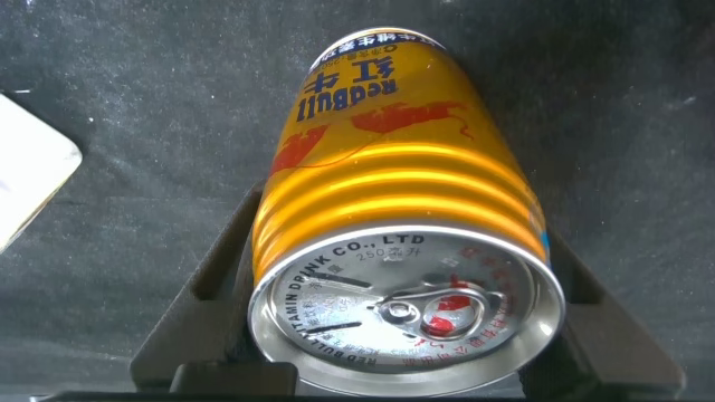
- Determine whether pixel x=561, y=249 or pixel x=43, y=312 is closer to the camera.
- pixel x=561, y=249
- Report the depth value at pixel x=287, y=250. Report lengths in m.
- 0.065 m
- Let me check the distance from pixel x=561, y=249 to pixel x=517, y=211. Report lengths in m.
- 0.032 m
